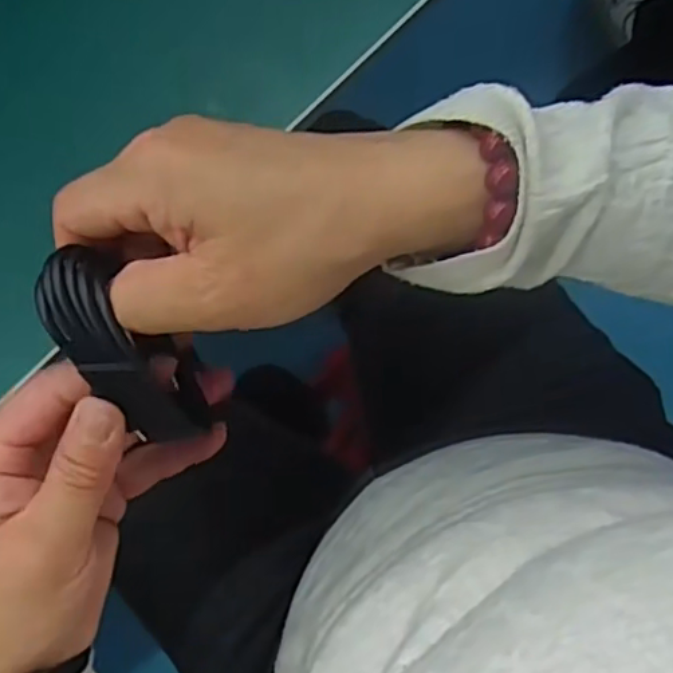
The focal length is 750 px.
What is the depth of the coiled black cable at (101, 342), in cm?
24.9
